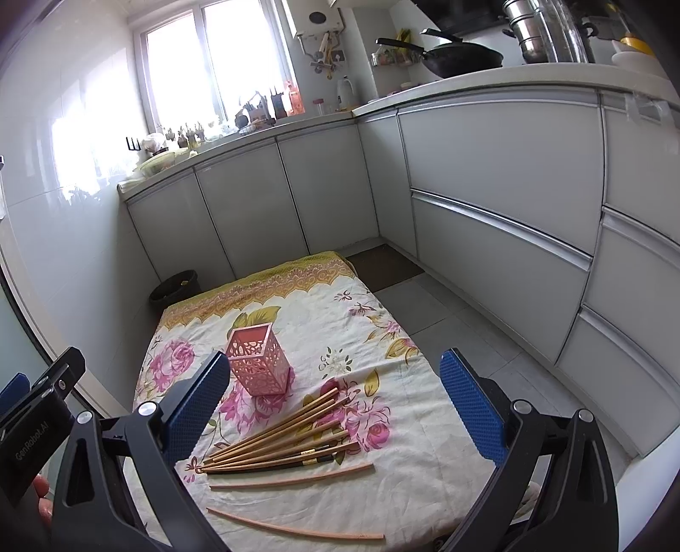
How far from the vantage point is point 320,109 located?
1467 millimetres

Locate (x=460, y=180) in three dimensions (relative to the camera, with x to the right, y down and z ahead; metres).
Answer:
(0.367, -0.295, 0.669)

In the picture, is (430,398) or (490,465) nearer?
(490,465)

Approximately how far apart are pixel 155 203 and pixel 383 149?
108.5cm

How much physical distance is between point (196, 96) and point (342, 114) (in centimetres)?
115.7

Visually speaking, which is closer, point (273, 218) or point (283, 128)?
point (283, 128)

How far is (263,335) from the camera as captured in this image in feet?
1.413

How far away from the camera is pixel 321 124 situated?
108.9 cm

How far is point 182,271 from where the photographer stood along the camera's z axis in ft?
3.860

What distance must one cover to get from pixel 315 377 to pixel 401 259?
102.1 cm

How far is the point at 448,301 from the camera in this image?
0.975m

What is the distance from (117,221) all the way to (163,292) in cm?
42.2

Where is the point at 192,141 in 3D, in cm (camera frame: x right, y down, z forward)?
(-94.8, -92.7, 137.3)

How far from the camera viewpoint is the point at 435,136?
26.77 inches

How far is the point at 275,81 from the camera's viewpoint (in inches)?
55.69

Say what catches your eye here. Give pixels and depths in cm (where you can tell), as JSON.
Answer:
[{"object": "single curved stick", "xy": [294, 530]}, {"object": "floral cloth", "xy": [395, 480], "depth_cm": 24.4}]

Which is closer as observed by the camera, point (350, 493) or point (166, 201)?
point (350, 493)

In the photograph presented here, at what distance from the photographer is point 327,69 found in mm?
1360
